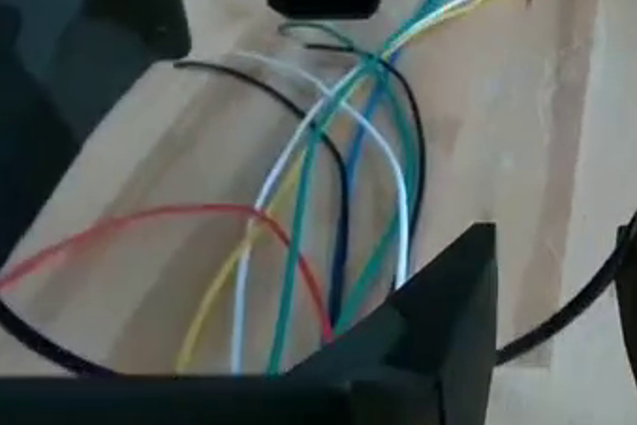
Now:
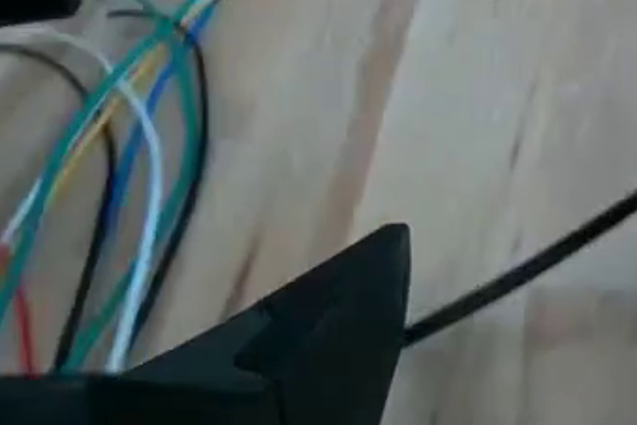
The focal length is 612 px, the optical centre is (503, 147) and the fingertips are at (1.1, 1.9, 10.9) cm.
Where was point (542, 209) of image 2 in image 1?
out of view
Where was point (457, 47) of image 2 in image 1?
[631, 97]
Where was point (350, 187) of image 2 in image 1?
[563, 188]
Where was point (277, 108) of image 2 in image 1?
[481, 128]
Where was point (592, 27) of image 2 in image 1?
out of view
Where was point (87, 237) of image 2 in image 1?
[333, 209]
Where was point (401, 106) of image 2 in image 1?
[592, 134]
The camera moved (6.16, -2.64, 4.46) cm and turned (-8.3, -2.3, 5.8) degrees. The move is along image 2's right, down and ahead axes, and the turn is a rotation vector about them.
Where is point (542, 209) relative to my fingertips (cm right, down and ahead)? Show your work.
Match in image 1: out of view, so can't triangulate
Depth ≈ 12.4 cm
Right of the camera = (x − centre x) × depth ÷ focal length = (542 − 503) × 12.4 ÷ 612 = 0.8 cm
Down from the camera = (y − centre y) × depth ÷ focal length = (209 − 147) × 12.4 ÷ 612 = 1.3 cm
From the fingertips = (right, down, depth) − fingertips = (0.8, 1.3, 12.4) − (1.1, 1.9, 10.9) = (-0.3, -0.6, 1.5) cm
Between the fingers? no
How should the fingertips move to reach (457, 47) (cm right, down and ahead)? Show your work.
Match in image 1: (631, 97)
Lens distortion: small
With the camera's turn undone = (631, 97) rotated by (8.3, 2.3, -5.8) degrees = (650, -9)
Disparity in x = 650 − 457 = 193 px
Pixels from centre = 650 − 503 = 147 px
Depth = (focal length × move right − pixels from centre × move ahead) ÷ disparity = (612 × 6.16 − 147 × 4.46) ÷ 193 = (3769.92 − 655.62) ÷ 193 = 3114.3 ÷ 193 = 16.1 cm
Right of the camera = (x − centre x) × depth ÷ focal length = (457 − 503) × 16.1 ÷ 612 = -1.2 cm
Down from the camera = (y − centre y) × depth ÷ focal length = (47 − 147) × 16.1 ÷ 612 = -2.6 cm
From the fingertips = (right, down, depth) − fingertips = (-1.2, -2.6, 16.1) − (1.1, 1.9, 10.9) = (-2.3, -4.5, 5.2) cm
Between the fingers? no
